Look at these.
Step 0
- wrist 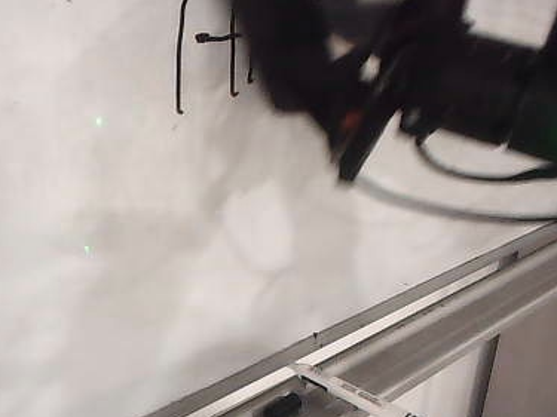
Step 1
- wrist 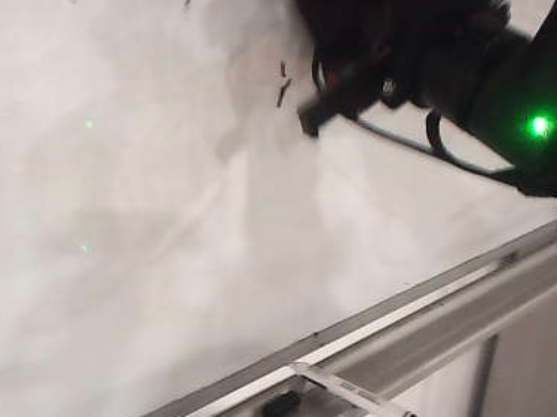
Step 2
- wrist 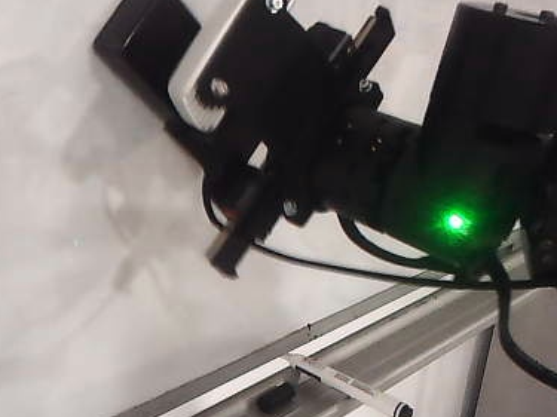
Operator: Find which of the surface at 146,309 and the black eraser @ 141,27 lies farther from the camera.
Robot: the surface at 146,309
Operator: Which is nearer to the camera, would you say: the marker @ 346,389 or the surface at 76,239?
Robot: the surface at 76,239
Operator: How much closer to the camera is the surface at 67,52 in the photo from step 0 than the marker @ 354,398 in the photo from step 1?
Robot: 20.6 centimeters
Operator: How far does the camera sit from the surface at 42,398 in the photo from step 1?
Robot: 41.7 centimeters
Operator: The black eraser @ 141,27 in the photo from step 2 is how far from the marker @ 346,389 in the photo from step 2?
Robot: 34.5 centimeters
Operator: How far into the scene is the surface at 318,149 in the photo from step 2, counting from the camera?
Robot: 34.0 centimeters
